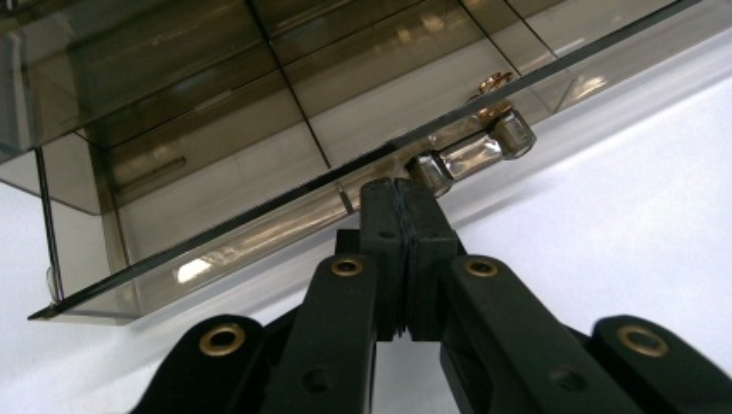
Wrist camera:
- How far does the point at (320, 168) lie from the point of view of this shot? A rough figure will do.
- 13 centimeters
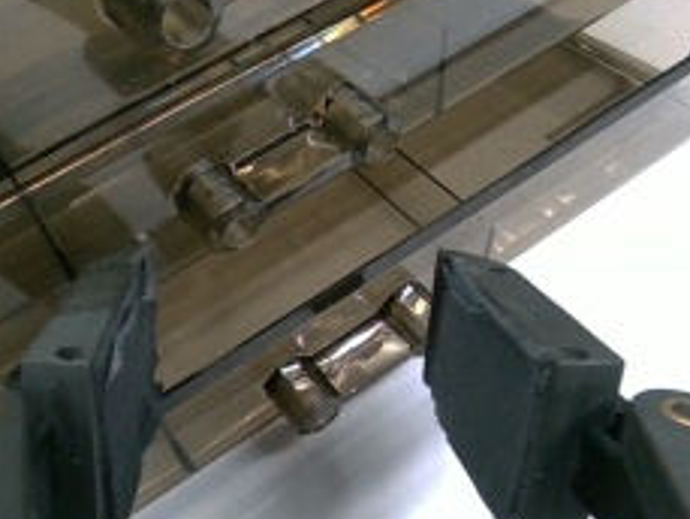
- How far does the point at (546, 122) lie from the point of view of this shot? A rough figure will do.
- 18 centimeters
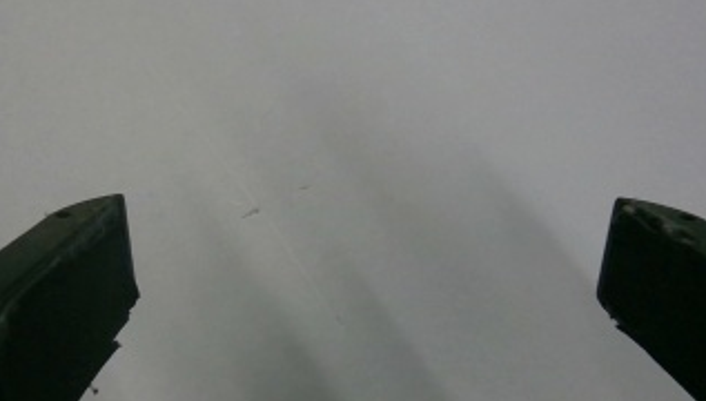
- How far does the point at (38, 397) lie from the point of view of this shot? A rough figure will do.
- 6 centimeters
